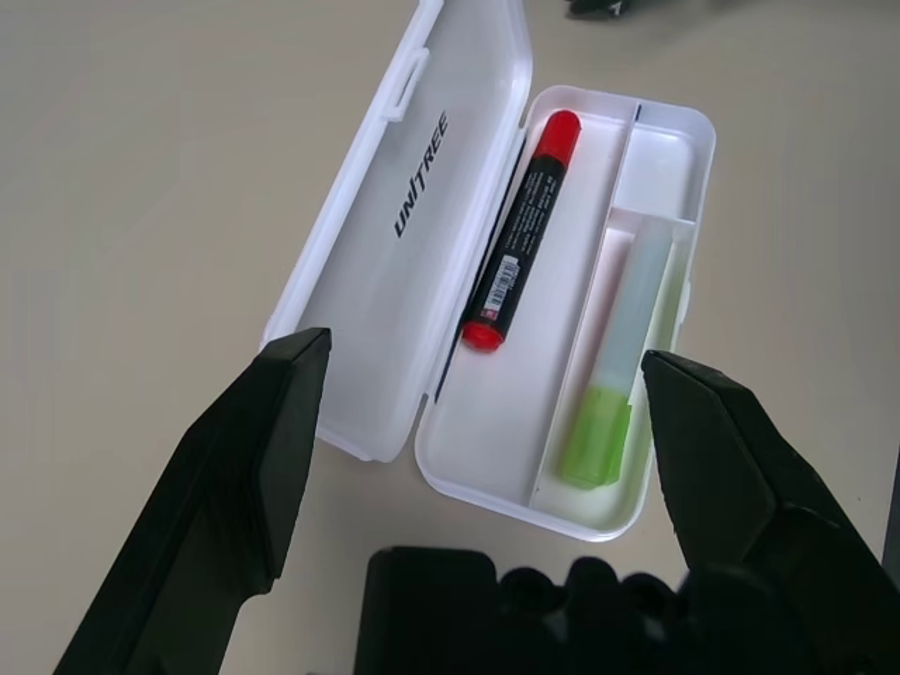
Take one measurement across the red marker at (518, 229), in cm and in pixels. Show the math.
Real size ≈ 1.7 cm
Endpoints: (504, 224), (542, 238)
Size in the image = √((542 - 504)² + (238 - 224)²) = 40 px
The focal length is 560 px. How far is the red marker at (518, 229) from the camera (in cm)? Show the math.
Depth = focal length · real size / size in the image = 560 · 1.7 / 40 = 23.8 cm
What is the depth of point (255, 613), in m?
0.203
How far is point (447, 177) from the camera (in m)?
0.217
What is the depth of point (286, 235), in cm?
26.3
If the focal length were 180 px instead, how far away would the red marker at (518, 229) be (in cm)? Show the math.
Depth = focal length · real size / size in the image = 180 · 1.7 / 40 = 7.7 cm
